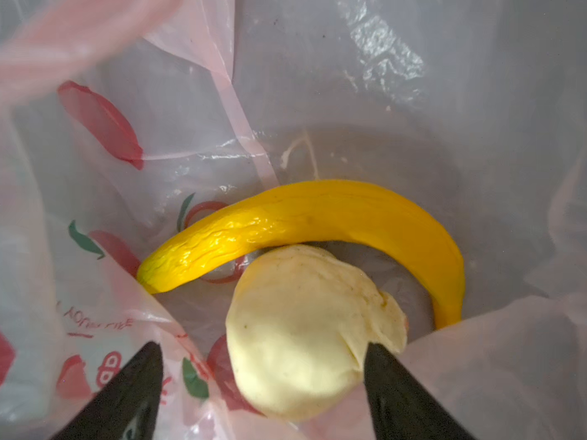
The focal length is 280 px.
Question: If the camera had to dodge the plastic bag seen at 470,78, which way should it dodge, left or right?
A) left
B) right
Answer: A

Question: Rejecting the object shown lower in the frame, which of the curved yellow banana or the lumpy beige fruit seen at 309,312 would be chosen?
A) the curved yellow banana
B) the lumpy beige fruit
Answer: A

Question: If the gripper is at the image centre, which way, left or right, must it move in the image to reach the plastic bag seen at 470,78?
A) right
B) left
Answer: A

